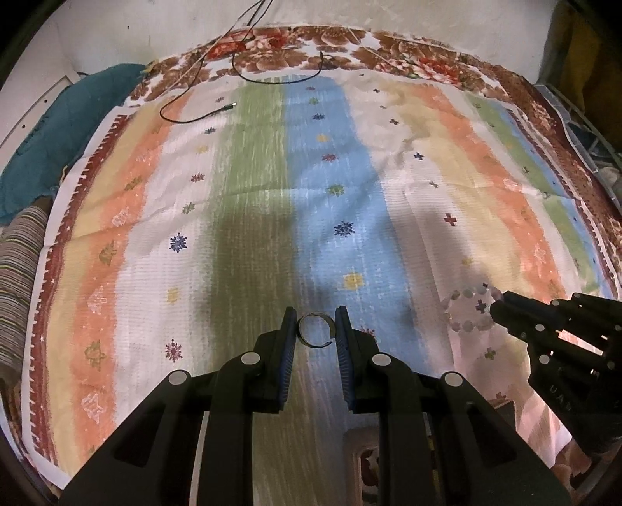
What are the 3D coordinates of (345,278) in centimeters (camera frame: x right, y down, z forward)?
(3.0, 2.1, 23.6)

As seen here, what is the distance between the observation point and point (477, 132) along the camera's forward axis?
0.39 meters

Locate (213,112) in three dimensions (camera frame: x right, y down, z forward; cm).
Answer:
(-19.4, -27.5, 36.6)

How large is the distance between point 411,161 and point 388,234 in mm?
140

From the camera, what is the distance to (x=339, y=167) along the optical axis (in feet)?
0.99

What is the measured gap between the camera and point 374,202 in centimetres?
27.6

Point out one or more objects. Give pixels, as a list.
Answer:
- thin metal ring (315,331)
- bracelet (468,306)

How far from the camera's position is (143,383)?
169 mm

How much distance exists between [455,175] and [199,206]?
36.5 cm

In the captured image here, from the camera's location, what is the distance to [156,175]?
0.30 metres

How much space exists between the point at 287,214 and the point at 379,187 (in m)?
0.12

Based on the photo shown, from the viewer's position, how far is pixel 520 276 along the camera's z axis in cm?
23.7

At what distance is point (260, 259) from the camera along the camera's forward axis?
9.44 inches

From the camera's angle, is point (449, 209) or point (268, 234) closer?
point (268, 234)

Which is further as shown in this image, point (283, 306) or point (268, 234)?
point (268, 234)

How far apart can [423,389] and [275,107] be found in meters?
0.46

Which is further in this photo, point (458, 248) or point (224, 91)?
point (224, 91)

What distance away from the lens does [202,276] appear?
0.23 metres
